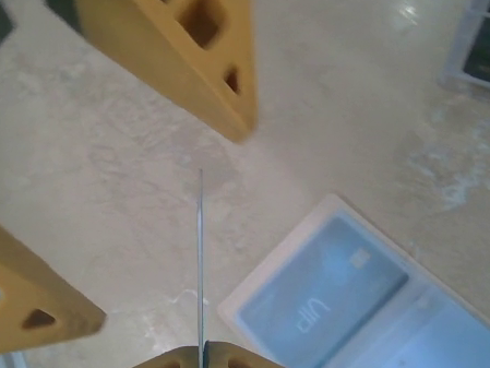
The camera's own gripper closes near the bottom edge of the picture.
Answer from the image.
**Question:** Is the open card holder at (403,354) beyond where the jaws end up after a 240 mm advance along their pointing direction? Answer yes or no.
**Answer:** no

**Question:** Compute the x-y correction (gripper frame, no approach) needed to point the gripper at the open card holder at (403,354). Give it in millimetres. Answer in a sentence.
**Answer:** The in-plane displacement from the gripper axis to the open card holder at (403,354) amounts to 104 mm right and 97 mm down.

